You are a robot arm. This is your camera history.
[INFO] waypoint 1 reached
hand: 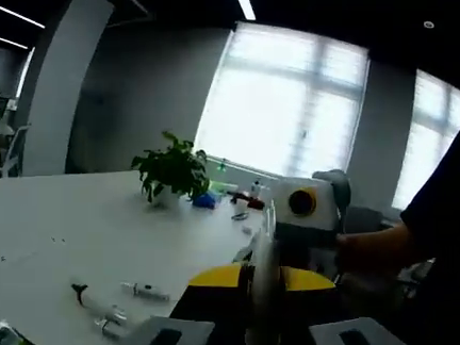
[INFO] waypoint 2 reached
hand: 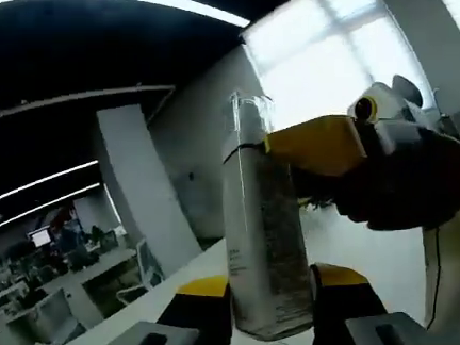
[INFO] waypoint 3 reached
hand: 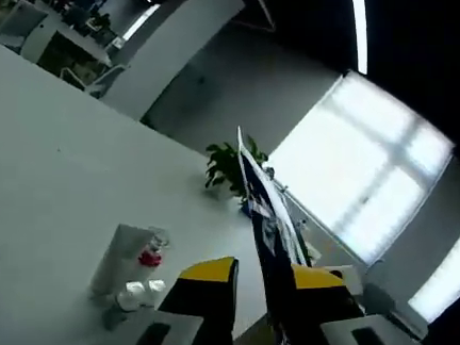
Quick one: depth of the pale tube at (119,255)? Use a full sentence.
The z-distance from the camera to the pale tube at (119,255) is 0.25 meters.
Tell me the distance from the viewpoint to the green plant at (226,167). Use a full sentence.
The camera's distance to the green plant at (226,167) comes out to 1.12 meters.
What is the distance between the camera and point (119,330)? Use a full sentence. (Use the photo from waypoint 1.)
The distance from the camera to point (119,330) is 0.30 meters.
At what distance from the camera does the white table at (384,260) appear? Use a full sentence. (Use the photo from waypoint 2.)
Relative to the camera, the white table at (384,260) sits at a depth of 0.49 meters.
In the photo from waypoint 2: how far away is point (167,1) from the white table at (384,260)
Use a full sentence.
The distance of the white table at (384,260) from point (167,1) is about 2.07 meters.
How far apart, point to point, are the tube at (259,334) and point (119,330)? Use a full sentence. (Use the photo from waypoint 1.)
Taking depth into account, the tube at (259,334) and point (119,330) are 0.38 meters apart.
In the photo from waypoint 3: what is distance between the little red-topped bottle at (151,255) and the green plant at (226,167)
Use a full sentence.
The straight-line distance between the little red-topped bottle at (151,255) and the green plant at (226,167) is 0.83 meters.
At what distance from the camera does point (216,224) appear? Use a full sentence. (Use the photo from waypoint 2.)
In camera coordinates, point (216,224) has a depth of 3.74 meters.
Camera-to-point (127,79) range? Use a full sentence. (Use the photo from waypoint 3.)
The camera's distance to point (127,79) comes out to 2.55 meters.
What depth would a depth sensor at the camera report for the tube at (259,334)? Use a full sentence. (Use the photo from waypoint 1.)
The range from the camera to the tube at (259,334) is 0.08 meters.
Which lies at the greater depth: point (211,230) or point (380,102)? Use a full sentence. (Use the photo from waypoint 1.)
Between point (380,102) and point (211,230), the one that lies farther from the camera is point (380,102).
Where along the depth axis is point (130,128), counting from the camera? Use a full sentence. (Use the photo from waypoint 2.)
Judging by eye, point (130,128) is 2.95 meters from the camera.
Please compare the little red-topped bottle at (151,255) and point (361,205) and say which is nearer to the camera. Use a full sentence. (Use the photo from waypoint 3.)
Between the little red-topped bottle at (151,255) and point (361,205), the lens is nearest to the little red-topped bottle at (151,255).
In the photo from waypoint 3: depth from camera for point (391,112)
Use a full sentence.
Relative to the camera, point (391,112) sits at a depth of 2.10 meters.
